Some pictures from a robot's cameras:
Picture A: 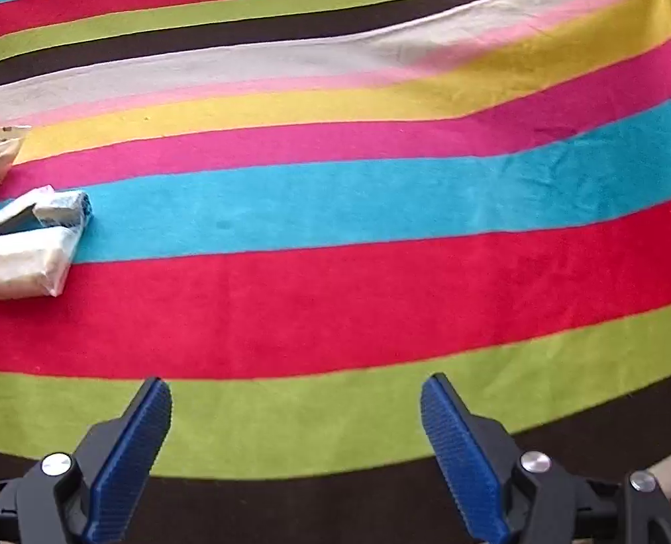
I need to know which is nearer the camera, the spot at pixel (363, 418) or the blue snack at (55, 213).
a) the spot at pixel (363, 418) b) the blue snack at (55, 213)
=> a
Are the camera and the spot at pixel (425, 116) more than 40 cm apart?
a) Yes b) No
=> b
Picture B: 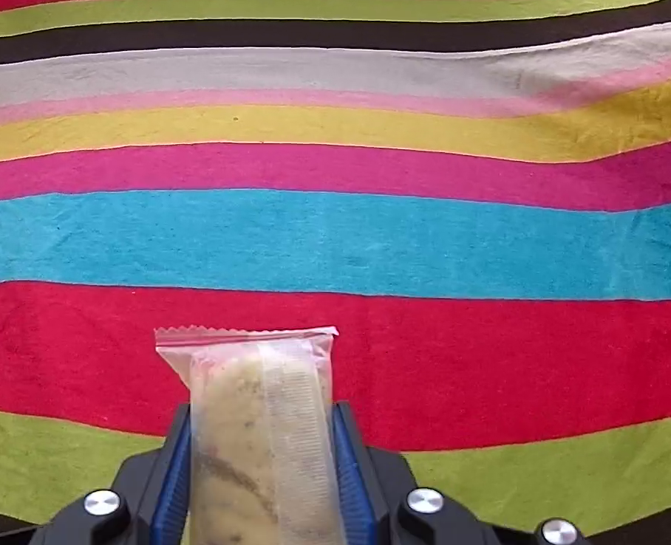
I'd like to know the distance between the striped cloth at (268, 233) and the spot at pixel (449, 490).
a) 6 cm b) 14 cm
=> b
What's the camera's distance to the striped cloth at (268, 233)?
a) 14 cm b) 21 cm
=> b
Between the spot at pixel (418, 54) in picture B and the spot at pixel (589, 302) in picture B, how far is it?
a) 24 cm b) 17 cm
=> a
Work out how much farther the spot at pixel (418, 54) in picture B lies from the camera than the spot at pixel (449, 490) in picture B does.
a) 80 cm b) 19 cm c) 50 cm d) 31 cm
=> b
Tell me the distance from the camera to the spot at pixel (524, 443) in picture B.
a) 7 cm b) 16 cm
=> b
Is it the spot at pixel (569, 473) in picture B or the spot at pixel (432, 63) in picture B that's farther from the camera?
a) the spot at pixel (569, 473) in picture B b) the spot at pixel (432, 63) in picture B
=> b
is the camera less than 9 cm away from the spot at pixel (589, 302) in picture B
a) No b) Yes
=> a
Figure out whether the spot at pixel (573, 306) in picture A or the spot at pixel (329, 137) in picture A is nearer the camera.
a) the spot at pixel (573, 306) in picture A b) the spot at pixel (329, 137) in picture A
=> a
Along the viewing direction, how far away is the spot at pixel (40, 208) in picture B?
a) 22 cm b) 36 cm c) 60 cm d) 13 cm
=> a
